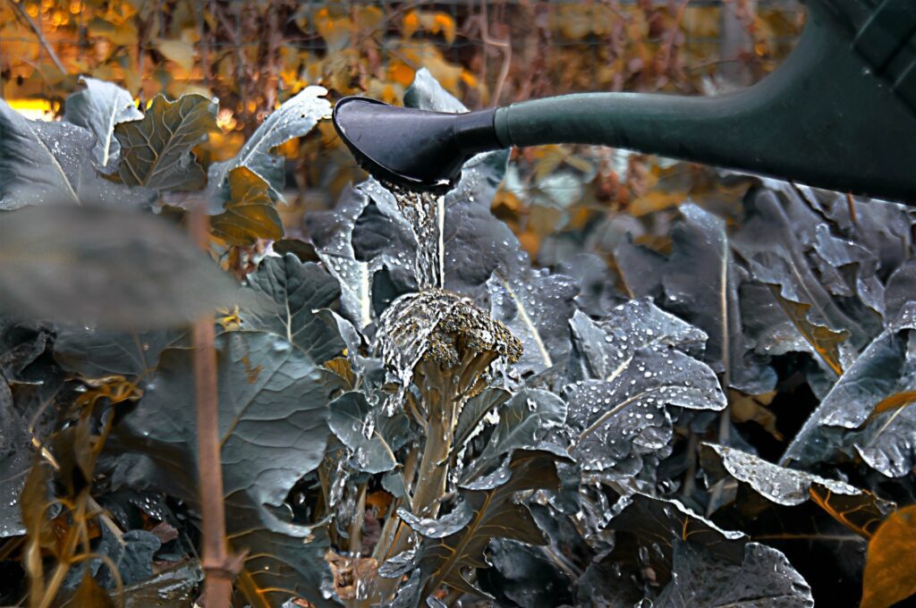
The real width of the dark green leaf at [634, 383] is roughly 12 centimeters.
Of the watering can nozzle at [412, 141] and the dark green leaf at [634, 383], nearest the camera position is the watering can nozzle.
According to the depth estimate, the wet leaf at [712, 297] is 145 centimeters from the camera.
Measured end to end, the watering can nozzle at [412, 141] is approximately 11 centimeters.
